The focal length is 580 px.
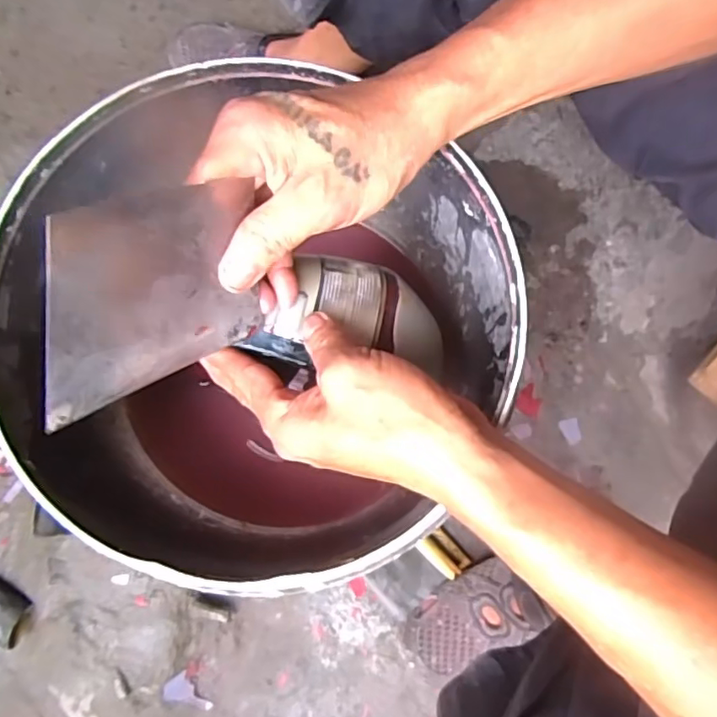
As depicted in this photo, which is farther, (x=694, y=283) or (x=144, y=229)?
(x=694, y=283)

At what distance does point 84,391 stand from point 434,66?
210 mm

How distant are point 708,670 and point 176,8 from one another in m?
0.941

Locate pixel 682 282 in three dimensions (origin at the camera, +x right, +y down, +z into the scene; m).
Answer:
(0.393, -0.092, 0.699)

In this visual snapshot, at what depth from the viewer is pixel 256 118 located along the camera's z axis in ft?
0.813

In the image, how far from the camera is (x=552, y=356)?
2.243ft

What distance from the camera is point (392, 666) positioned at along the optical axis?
62.5 centimetres

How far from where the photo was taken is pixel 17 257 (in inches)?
13.47

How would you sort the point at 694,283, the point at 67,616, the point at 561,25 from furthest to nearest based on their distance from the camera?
the point at 694,283
the point at 67,616
the point at 561,25

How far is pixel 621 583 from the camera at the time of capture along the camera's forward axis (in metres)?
0.231

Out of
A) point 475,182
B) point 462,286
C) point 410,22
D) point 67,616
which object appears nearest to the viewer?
point 475,182

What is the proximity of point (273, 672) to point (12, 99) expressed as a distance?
31.82 inches

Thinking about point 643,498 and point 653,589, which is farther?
point 643,498

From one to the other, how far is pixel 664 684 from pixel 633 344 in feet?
1.715

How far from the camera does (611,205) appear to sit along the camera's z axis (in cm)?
71.7

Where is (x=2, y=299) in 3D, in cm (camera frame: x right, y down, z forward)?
(-20.6, -3.5, 33.5)

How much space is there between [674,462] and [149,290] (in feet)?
2.081

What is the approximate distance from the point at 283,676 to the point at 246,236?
1.795ft

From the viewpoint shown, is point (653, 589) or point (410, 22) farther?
point (410, 22)

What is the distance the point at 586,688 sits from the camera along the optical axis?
29.4cm

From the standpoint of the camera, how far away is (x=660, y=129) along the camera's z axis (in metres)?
0.402

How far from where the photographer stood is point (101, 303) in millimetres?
229

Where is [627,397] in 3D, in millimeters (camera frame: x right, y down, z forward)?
(313, 46, 672)
